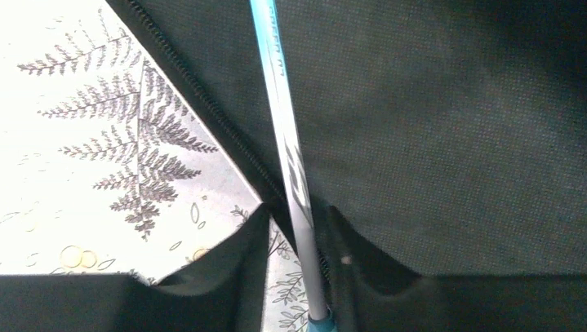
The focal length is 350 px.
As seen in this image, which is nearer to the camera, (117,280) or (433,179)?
(117,280)

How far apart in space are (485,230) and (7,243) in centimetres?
21.8

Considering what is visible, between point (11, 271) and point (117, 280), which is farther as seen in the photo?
point (11, 271)

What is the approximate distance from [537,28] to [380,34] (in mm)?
65

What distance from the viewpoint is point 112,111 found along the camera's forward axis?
152 mm

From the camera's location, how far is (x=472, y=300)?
1.28 inches

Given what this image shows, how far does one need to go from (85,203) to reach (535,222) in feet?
0.68

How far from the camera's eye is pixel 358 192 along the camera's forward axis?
15.8 cm

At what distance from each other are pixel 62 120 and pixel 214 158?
0.07 metres

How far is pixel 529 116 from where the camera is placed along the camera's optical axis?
0.495ft

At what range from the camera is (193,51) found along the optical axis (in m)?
0.15

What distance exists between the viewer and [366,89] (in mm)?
151

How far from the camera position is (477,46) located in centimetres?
14.7

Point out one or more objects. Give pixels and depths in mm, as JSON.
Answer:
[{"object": "flowered table", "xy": [55, 171], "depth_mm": 156}]

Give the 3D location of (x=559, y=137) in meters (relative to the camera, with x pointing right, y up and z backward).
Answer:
(0.119, 0.013, -0.151)

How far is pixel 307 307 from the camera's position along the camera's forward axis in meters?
0.17

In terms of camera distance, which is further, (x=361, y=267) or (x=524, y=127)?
(x=524, y=127)

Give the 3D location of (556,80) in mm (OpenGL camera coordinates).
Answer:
(112, 37, -145)
